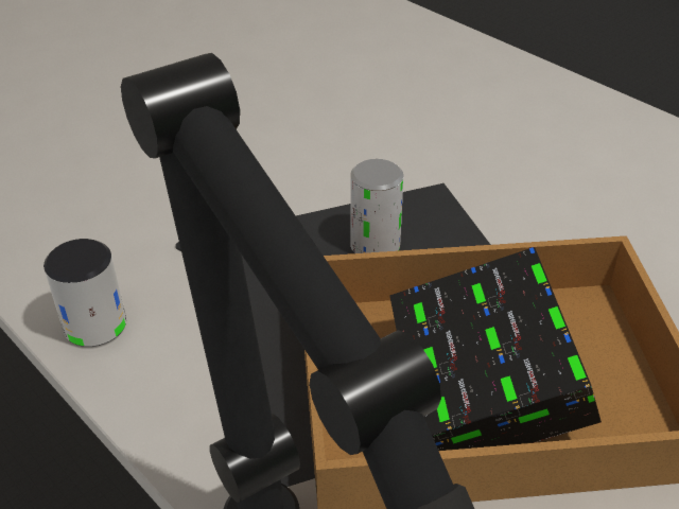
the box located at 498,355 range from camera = 87 centimetres
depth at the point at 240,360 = 67 centimetres
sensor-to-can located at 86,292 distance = 96 centimetres
